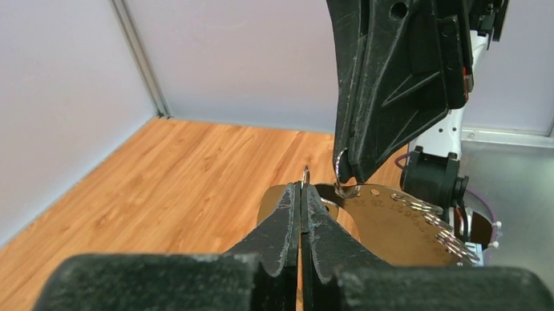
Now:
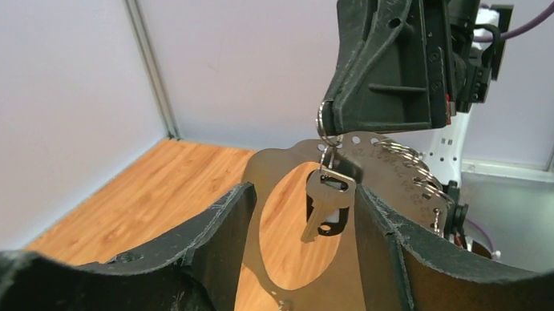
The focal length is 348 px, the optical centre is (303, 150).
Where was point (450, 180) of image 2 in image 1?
[450, 152]
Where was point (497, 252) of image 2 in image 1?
[498, 223]
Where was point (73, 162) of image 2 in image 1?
[59, 146]
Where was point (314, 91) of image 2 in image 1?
[306, 62]
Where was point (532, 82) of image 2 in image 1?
[535, 44]
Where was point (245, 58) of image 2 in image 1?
[232, 29]
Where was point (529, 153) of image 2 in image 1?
[531, 119]
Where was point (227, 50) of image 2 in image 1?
[212, 22]
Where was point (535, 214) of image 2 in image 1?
[537, 182]
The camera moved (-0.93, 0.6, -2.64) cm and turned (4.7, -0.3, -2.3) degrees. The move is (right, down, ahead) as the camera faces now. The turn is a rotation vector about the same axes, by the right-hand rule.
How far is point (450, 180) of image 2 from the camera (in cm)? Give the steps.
In image 1: (450, 152)
Lens distortion: small
Corrected for the turn = (450, 152) rotated by (-4.7, 0.3, 2.3) degrees = (452, 187)
Disparity in y = 187 − 180 = 7 px, too small to triangulate
Depth ≈ 49.9 cm
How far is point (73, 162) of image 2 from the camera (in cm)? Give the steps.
In image 1: (59, 146)
Lens distortion: small
Corrected for the turn = (59, 146) rotated by (-4.7, 0.3, 2.3) degrees = (61, 165)
Disparity in x = 61 − 73 = -12 px
Pixels from centre = 61 − 303 = -242 px
Depth = (focal length × move right − pixels from centre × move ahead) / disparity = (348 × (-0.93) − (-242) × (-2.64)) / (-12) = (-323.64 − 638.88) / (-12) = -962.52 / (-12) = 80.2 cm
